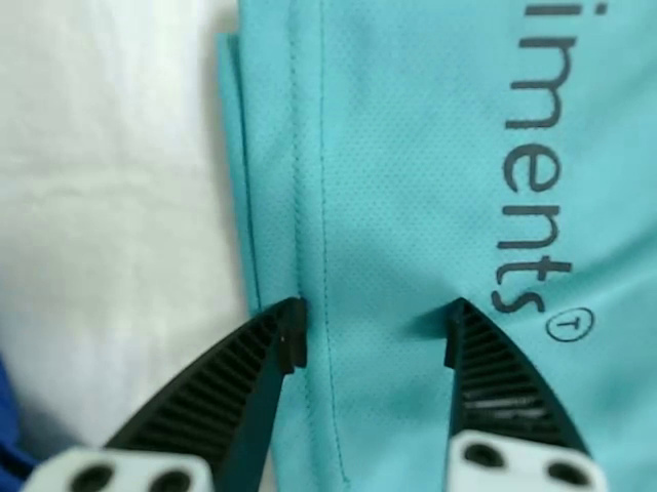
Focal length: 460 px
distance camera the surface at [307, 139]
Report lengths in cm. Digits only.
11.7
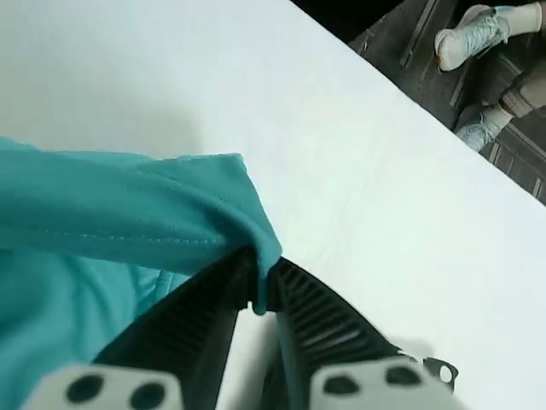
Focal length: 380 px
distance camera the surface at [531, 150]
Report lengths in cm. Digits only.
146.2
